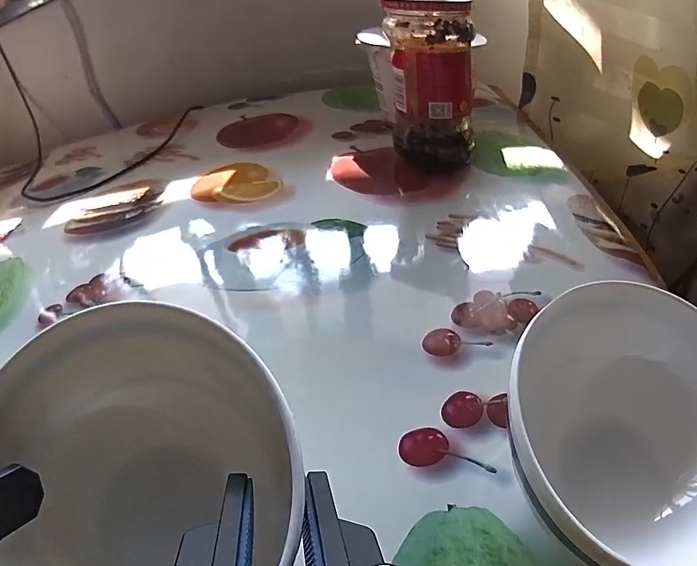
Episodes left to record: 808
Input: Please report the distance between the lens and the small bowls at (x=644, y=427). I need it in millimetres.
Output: 156 mm
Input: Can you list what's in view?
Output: There are white bowls, a glass jar with a red label, a white cup-like container, a dark cable, a fruit-print table covering, a patterned curtain and the gripper's jaws.
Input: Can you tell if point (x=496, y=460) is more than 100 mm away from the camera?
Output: yes
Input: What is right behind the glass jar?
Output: A white cup-like container is right behind the jar.
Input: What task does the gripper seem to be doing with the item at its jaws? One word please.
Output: Stacking
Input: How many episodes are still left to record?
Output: There are 808 episodes left to record.
